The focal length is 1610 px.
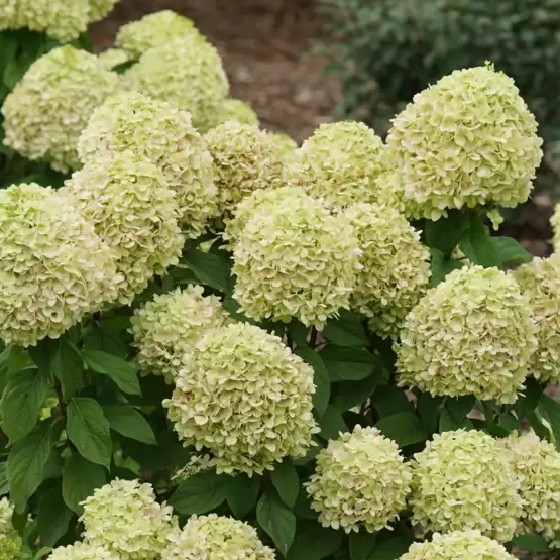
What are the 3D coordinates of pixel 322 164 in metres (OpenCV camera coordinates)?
(0.08, -0.23, 3.19)

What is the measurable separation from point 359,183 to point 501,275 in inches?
15.3

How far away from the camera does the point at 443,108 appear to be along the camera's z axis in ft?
9.71

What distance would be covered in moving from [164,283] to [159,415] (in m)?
0.26

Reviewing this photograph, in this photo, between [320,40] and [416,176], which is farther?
[320,40]

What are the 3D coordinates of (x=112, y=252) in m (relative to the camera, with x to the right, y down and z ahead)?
(-0.30, -0.05, 2.88)

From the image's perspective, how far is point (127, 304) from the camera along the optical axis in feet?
9.92

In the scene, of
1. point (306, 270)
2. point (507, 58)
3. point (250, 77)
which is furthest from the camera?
point (250, 77)

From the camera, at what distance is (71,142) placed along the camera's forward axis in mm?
3887

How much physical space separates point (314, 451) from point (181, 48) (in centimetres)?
149

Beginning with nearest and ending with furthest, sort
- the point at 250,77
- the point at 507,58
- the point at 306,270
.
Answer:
1. the point at 306,270
2. the point at 507,58
3. the point at 250,77

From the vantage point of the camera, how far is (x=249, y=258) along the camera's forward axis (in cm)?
287

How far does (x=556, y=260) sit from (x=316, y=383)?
21.7 inches

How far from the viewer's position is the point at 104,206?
2.94 meters

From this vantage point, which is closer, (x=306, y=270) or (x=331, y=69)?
(x=306, y=270)

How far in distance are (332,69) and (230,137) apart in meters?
4.24

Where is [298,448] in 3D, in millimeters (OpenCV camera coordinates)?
(32, 298, 2827)

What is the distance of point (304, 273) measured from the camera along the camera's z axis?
2.83 m

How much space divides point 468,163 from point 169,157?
568mm

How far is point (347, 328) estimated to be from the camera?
307 centimetres

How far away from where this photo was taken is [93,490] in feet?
9.84

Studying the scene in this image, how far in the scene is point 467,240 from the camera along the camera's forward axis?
3.11 meters

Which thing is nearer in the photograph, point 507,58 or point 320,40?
point 507,58
